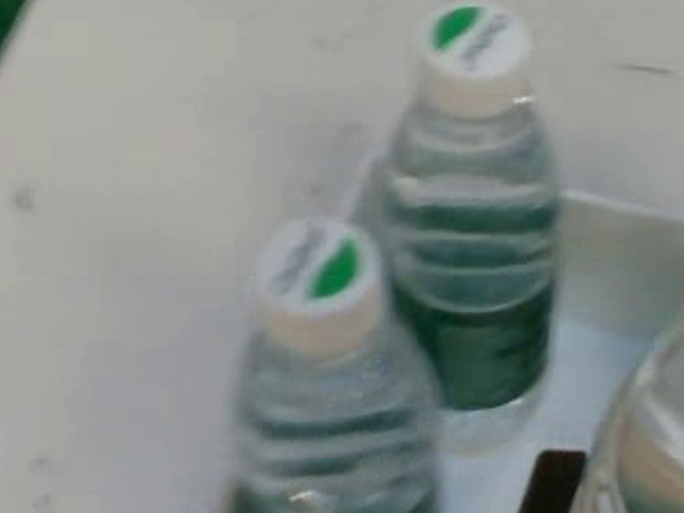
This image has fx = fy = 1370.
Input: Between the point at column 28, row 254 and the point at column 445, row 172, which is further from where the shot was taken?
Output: the point at column 28, row 254
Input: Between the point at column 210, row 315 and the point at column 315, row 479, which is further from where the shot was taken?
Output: the point at column 210, row 315
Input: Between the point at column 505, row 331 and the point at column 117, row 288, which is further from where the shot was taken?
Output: the point at column 117, row 288
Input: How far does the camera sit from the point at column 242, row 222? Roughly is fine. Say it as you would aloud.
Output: five hundred ninety-nine millimetres
